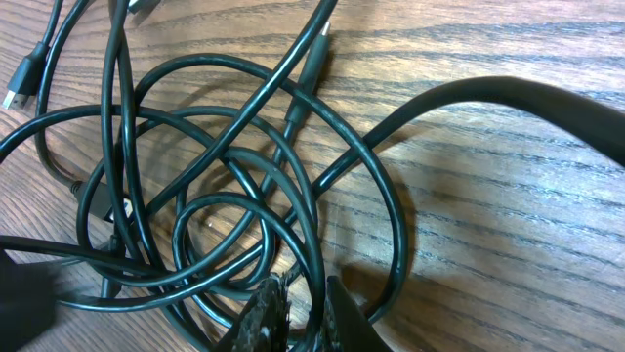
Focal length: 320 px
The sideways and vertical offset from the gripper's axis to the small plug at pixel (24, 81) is 19.1 cm left and 4.0 cm up.
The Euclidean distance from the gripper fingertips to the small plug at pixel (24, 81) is 24.2 cm.
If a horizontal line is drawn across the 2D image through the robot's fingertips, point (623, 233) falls above it.
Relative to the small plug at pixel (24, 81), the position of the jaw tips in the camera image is lower.
